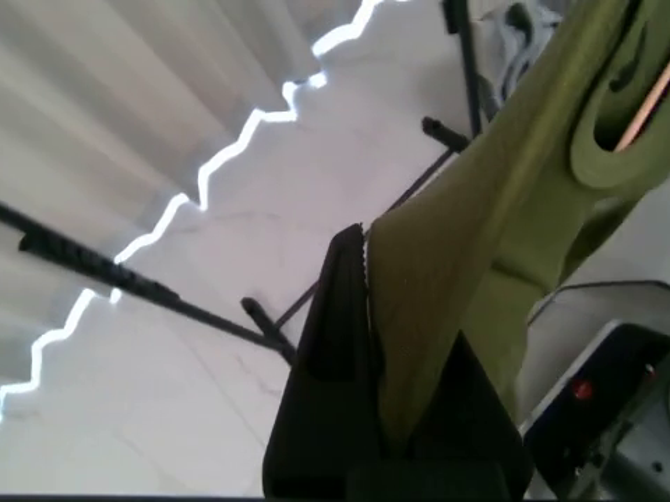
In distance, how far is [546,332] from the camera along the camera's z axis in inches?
29.88

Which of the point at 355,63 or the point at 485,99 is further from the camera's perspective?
the point at 355,63

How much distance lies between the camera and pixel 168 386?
4.089 feet

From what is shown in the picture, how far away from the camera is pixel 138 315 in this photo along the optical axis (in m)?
1.37

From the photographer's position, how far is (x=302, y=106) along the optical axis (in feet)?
4.89

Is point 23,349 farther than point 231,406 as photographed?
Yes

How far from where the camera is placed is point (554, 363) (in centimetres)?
73.6

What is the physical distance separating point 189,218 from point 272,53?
0.58 m

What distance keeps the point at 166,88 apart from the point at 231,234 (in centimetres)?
45.0

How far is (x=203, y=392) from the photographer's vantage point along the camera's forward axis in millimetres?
1207

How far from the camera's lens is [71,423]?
51.19 inches

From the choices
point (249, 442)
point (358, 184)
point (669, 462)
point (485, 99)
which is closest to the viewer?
point (669, 462)

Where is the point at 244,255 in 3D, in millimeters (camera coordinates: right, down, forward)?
(-266, 16, 1332)

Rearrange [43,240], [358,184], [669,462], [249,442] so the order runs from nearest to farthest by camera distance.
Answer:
[669,462] → [43,240] → [249,442] → [358,184]

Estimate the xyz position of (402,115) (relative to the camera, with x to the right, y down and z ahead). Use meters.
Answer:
(0.200, -0.403, 1.347)

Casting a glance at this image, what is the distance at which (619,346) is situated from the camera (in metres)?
0.71

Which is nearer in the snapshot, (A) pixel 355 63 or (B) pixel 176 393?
(B) pixel 176 393

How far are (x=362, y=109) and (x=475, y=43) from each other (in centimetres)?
59.2

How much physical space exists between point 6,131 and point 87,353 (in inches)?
27.27

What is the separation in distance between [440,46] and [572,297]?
3.134ft

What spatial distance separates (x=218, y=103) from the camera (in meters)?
1.40

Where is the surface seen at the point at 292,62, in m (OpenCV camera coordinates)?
(-0.137, -0.606, 1.449)

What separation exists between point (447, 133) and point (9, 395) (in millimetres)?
1559
